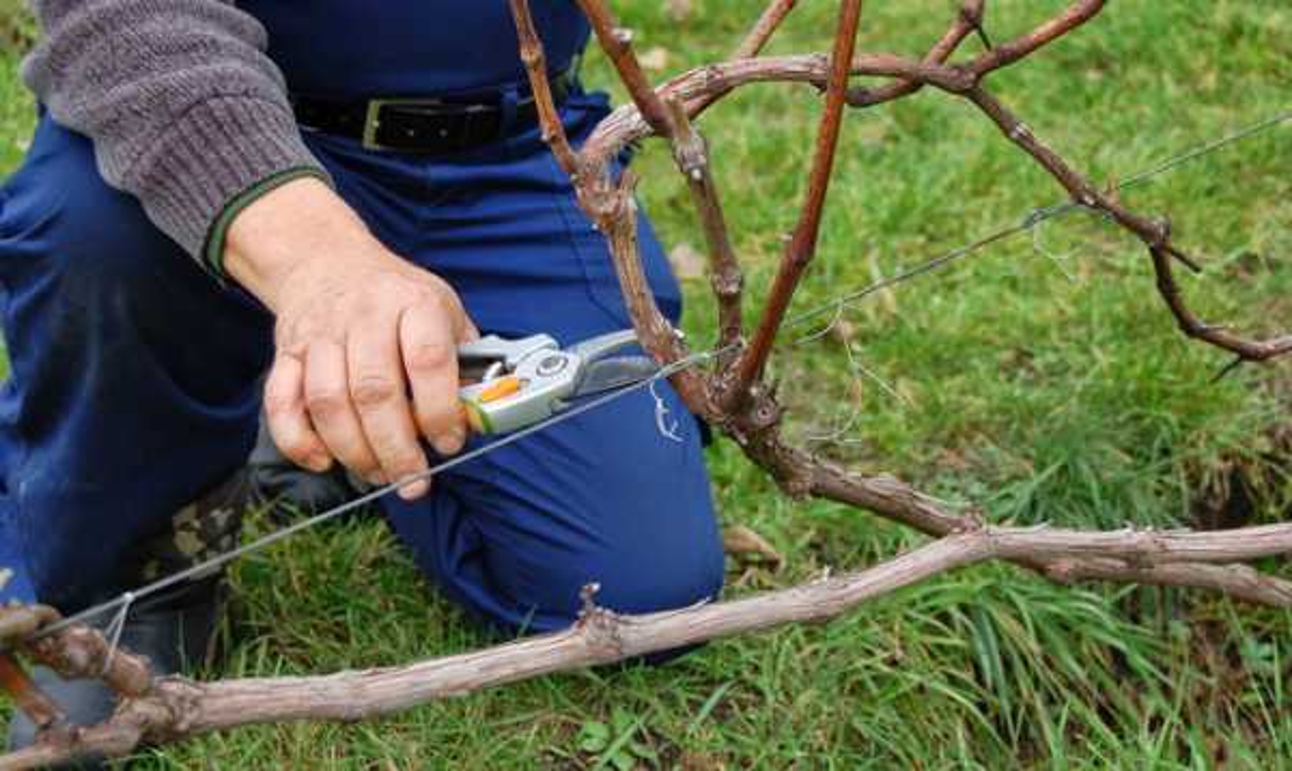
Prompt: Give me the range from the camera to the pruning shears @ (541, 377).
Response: The range from the camera to the pruning shears @ (541, 377) is 4.1 ft.

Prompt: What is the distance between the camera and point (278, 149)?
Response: The estimated depth of point (278, 149) from the camera is 4.5 ft.

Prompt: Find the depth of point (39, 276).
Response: The z-distance from the camera to point (39, 276) is 4.9 ft.

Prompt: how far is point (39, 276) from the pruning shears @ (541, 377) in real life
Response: The distance from the pruning shears @ (541, 377) to point (39, 276) is 1.4 ft.

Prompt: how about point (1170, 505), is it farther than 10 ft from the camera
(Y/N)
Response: N

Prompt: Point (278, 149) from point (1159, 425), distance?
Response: The Euclidean distance from point (278, 149) to point (1159, 425) measures 2.7 ft.

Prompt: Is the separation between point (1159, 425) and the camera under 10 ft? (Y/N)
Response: Y

